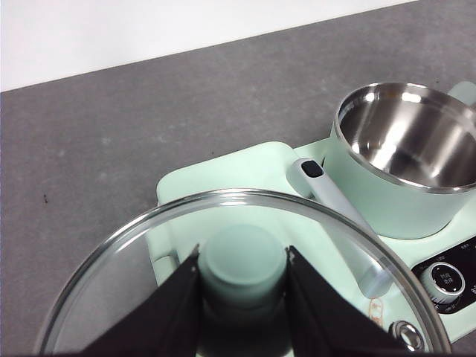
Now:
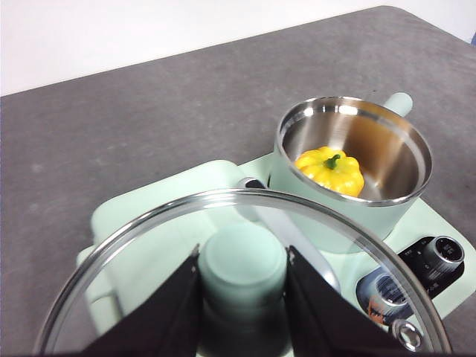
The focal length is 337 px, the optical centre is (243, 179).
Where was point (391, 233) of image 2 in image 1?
[448, 225]
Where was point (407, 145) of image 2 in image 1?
[471, 135]
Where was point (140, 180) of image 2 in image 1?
[197, 158]
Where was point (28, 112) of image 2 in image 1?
[99, 91]
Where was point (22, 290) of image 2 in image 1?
[91, 248]
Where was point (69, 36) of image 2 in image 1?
[138, 20]
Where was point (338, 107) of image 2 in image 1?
[399, 94]
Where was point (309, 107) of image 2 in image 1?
[371, 92]
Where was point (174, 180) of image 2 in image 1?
[232, 157]
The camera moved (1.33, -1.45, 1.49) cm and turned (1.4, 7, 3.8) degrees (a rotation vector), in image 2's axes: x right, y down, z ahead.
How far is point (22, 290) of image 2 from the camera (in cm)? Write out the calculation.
In image 1: (91, 248)
Lens distortion: small
Corrected for the turn = (91, 248) rotated by (-1.4, -7, -3.8) degrees = (43, 274)
Shift in x = 43 - 22 = 21 px
Pixels from centre = 43 - 243 = -200 px
Depth = (focal length * move right - pixels from centre * move ahead) / shift = (337 * 1.33 - (-200) * 1.49) / 21 = (448.21 - (-298)) / 21 = 746.21 / 21 = 35.5 cm
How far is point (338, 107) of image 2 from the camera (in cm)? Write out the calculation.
In image 1: (399, 94)
Lens distortion: small
Corrected for the turn = (399, 94) rotated by (-1.4, -7, -3.8) degrees = (345, 98)
Shift in y = 98 - 107 = -9 px, too small to triangulate
Depth ≈ 39.0 cm
